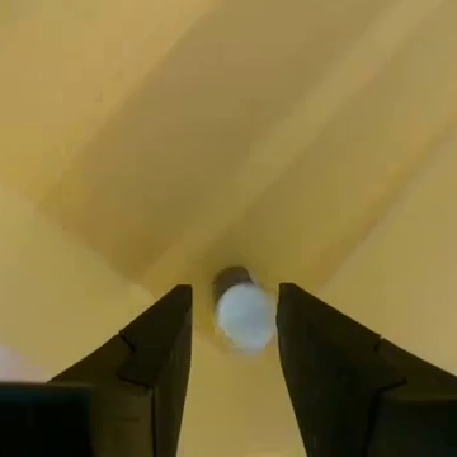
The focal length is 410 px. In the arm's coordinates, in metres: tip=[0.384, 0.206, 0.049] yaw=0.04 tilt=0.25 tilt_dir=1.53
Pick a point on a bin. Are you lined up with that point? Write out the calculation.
Bin: at (95, 127)
Spot straight below the gripper: (211, 267)
Gap right in the picture ~ -0.044 m
Gap up in the picture ~ 0.055 m
Picture right, in the arm's axes = (cos(yaw), sin(yaw)) = (cos(0.04), sin(0.04)) = (0.999, 0.040)
Picture up, in the arm's axes = (-sin(yaw), cos(yaw)) = (-0.040, 0.999)
Move = gap right * picture right + gap up * picture up = -0.044 * (0.999, 0.040) + 0.055 * (-0.040, 0.999) = (-0.046, 0.053) m
Goal = tip + move = (0.384, 0.206) + (-0.046, 0.053) = (0.338, 0.259) m
Length of the move = sqrt((-0.046)**2 + 0.053**2) = 0.070 m
Lined up (within 0.02 m)? 0.070 >= 0.02, so no
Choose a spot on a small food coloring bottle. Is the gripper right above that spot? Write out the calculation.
Small food coloring bottle: at (241, 309)
Spot straight below the gripper: (211, 267)
Gap right in the picture ~ 0.006 m
Gap up in the picture ~ -0.005 m
Picture right, in the arm's axes = (cos(yaw), sin(yaw)) = (cos(0.04), sin(0.04)) = (0.999, 0.040)
Picture up, in the arm's axes = (-sin(yaw), cos(yaw)) = (-0.040, 0.999)
Move = gap right * picture right + gap up * picture up = 0.006 * (0.999, 0.040) + (-0.005) * (-0.040, 0.999) = (0.006, -0.005) m
Goal = tip + move = (0.384, 0.206) + (0.006, -0.005) = (0.390, 0.201) m
Length of the move = sqrt(0.006**2 + (-0.005)**2) = 0.008 m
Lined up (within 0.02 m)? 0.008 < 0.02, so yes
